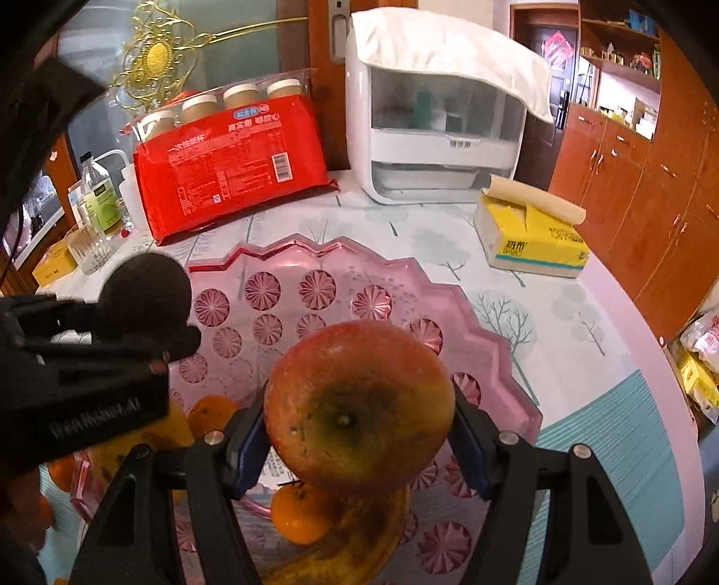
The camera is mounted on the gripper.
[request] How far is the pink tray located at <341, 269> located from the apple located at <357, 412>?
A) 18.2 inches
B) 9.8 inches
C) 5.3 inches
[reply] C) 5.3 inches
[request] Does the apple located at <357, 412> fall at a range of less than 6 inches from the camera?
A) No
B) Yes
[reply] B) Yes
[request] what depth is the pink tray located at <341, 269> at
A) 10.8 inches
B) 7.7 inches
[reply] B) 7.7 inches
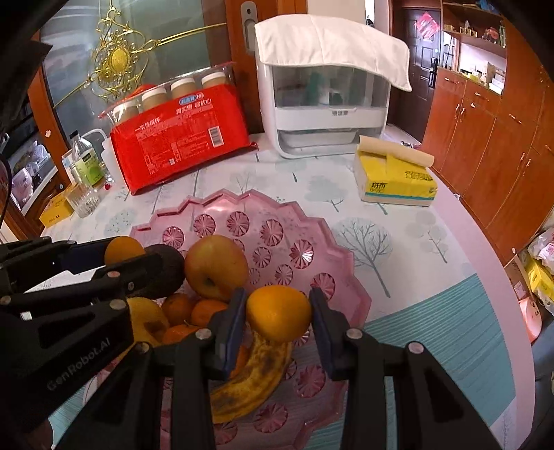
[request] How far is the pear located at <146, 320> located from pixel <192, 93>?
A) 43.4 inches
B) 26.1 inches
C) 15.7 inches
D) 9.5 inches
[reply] C) 15.7 inches
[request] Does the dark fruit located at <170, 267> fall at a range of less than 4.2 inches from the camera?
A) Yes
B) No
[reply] B) No
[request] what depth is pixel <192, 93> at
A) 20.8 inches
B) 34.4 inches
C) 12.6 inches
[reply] C) 12.6 inches
